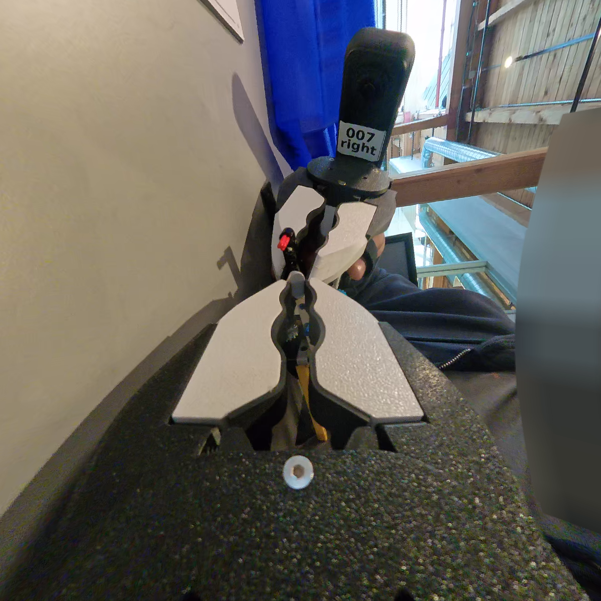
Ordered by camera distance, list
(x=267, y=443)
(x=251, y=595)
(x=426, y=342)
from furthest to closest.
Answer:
1. (x=426, y=342)
2. (x=267, y=443)
3. (x=251, y=595)

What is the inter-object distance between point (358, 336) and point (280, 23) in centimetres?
31.2

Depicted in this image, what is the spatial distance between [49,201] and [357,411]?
0.309 ft

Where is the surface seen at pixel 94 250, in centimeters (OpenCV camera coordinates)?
(-6.0, -1.5, 7.3)

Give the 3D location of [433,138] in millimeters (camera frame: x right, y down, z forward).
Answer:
(2609, -3188, 4963)

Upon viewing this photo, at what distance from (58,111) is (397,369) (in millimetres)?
117

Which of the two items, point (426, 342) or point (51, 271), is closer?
point (51, 271)

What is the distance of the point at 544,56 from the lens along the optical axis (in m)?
3.186

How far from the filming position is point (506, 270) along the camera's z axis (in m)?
2.742

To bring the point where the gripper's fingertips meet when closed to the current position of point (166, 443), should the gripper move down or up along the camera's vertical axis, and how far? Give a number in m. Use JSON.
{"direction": "down", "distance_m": 0.043}

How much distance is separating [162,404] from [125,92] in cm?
10.5

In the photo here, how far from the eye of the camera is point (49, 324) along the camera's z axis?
61 millimetres

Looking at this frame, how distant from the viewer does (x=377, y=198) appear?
0.667 feet

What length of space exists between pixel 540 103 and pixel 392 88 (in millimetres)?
4998

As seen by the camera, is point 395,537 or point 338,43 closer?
point 395,537

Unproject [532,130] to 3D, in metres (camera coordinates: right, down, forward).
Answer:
(3.118, -2.283, 3.383)

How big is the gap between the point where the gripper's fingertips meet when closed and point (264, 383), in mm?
80

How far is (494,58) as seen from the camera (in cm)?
417.9

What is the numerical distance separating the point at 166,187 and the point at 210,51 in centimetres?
10.7

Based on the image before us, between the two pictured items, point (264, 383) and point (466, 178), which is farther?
point (466, 178)

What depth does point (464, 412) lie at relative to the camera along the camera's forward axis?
0.064 m

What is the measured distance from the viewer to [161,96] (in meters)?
0.104

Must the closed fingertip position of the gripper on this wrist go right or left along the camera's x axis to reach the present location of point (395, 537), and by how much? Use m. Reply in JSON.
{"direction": "right", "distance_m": 0.016}

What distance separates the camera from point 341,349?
0.083 metres

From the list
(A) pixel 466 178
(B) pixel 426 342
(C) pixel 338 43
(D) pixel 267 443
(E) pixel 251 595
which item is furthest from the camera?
(A) pixel 466 178

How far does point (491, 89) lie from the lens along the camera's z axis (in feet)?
14.132

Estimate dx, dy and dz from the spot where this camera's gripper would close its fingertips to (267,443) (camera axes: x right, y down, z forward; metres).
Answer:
(-0.022, 0.110, 0.033)
